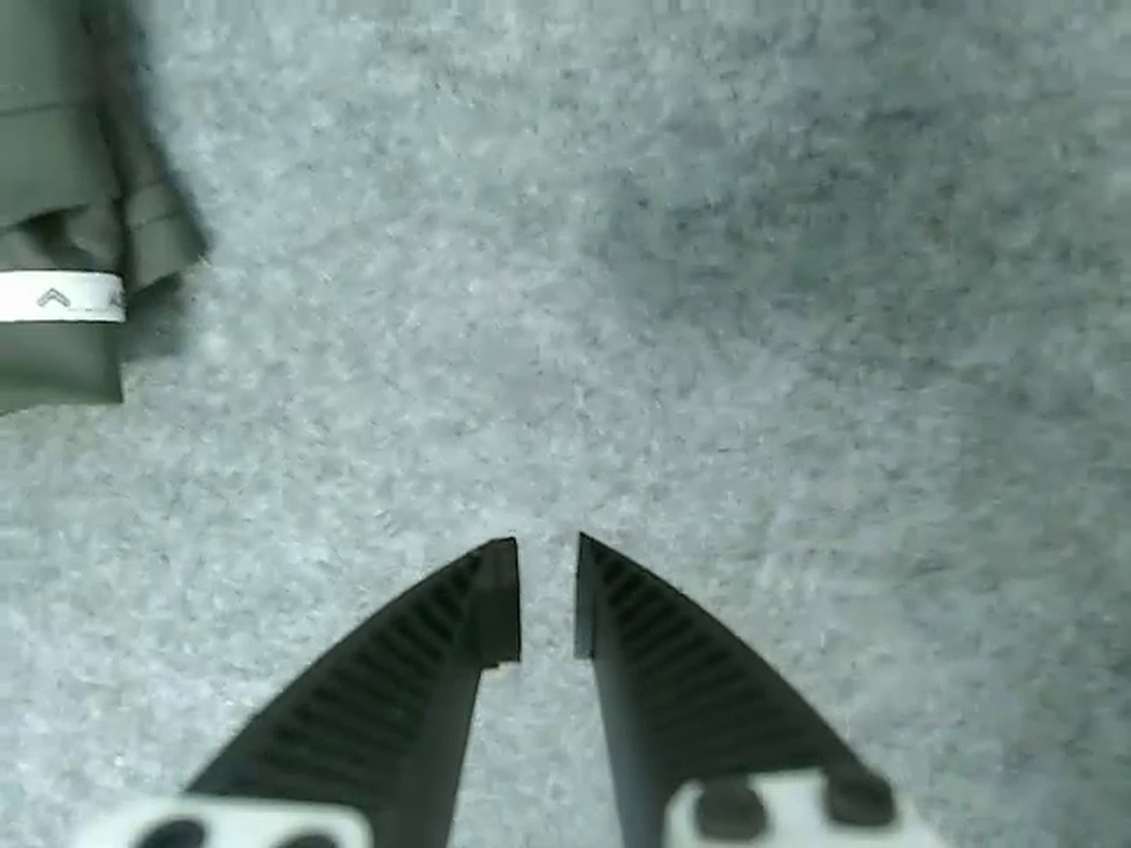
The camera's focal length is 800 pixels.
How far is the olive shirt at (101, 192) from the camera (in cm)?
17.0
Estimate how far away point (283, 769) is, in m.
0.08
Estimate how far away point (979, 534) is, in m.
0.20
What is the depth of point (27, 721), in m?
0.22
